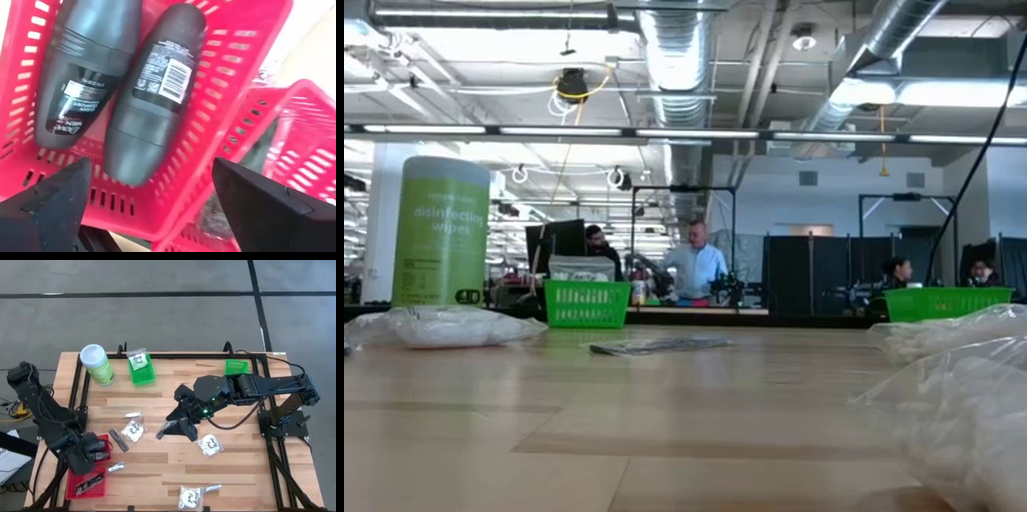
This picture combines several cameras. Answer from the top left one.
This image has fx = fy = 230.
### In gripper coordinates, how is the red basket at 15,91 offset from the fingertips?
It needs 7.1 centimetres left, 3.4 centimetres up and 1.7 centimetres forward.

